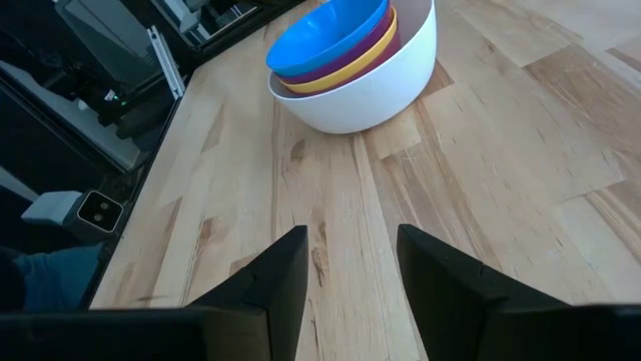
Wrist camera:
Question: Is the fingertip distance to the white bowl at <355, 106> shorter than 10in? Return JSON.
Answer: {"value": true}

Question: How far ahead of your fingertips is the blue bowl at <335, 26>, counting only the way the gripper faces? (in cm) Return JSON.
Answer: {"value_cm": 26.1}

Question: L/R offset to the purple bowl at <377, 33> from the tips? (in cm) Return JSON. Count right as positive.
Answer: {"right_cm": 2.9}

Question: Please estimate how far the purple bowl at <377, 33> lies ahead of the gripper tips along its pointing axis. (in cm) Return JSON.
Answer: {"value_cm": 16.5}

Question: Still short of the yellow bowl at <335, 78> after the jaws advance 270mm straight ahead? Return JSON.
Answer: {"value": false}

